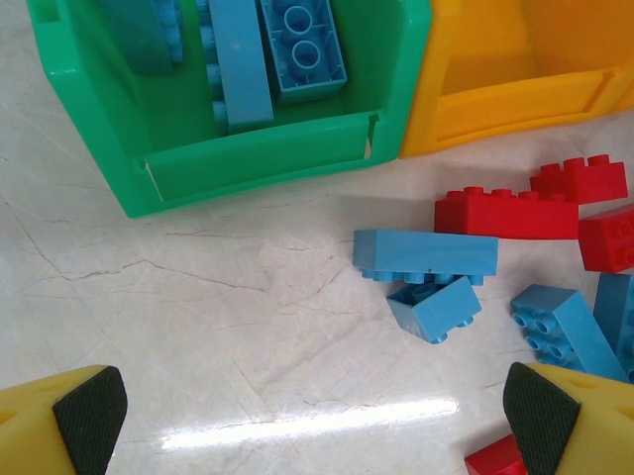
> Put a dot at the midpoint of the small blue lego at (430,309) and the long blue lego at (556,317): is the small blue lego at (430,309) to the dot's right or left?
Left.
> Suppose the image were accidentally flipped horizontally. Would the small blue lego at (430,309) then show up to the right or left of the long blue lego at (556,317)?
Right.
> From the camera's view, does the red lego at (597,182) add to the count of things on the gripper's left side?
No.
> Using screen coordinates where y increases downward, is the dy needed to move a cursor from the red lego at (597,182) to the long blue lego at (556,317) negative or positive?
Positive.
